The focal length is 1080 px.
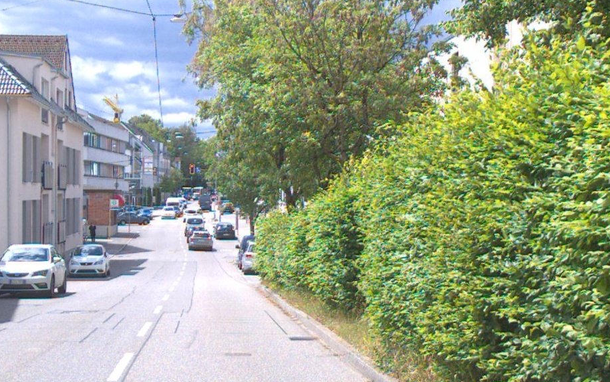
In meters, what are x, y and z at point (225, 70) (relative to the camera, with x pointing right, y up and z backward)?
(-2.06, 2.95, -27.95)

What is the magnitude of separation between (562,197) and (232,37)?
22.5 metres

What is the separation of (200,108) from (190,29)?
2.48 metres

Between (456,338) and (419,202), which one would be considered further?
(419,202)

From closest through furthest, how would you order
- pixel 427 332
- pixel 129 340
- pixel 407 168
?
pixel 427 332 → pixel 407 168 → pixel 129 340

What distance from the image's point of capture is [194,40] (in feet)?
108

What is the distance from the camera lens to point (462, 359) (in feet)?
29.1

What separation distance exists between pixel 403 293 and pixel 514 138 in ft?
12.9

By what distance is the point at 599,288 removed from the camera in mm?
6108

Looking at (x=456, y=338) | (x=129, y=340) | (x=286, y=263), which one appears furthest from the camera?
(x=286, y=263)

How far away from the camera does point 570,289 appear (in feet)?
21.2

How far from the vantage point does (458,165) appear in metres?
8.62

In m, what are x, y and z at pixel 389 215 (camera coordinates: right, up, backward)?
(0.93, -0.26, -12.06)

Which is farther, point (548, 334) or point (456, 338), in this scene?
point (456, 338)

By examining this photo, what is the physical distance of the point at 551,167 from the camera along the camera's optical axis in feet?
22.4

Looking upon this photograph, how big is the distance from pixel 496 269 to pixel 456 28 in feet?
22.3

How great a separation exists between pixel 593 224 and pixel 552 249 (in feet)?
2.63

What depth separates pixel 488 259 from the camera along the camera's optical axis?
26.6ft

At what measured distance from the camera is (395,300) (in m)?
11.6

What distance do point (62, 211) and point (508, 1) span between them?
50.3 metres

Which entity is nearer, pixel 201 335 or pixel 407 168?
pixel 407 168

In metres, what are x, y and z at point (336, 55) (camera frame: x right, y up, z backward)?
(0.67, 2.82, -23.95)

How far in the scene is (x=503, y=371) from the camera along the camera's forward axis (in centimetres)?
816
